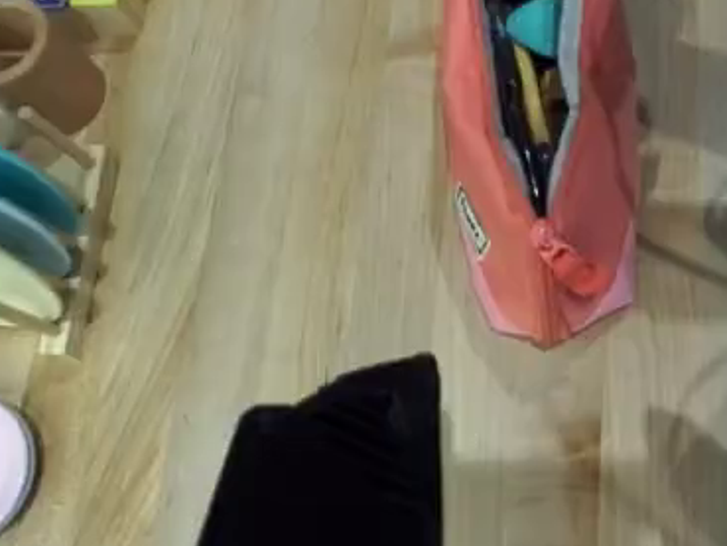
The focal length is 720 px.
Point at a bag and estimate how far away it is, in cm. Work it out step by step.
Pixel: (546, 194)
Edge pixels: (449, 156), (634, 147)
Span in pixels = √((634 − 449)² + (156 − 147)²) = 185 px
Physical span ≈ 8.7 cm
Depth = focal length × physical span ÷ span in pixels = 720 × 8.7 ÷ 185 = 33.9 cm
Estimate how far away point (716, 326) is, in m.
0.37
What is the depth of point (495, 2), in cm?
39.4
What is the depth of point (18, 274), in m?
0.35
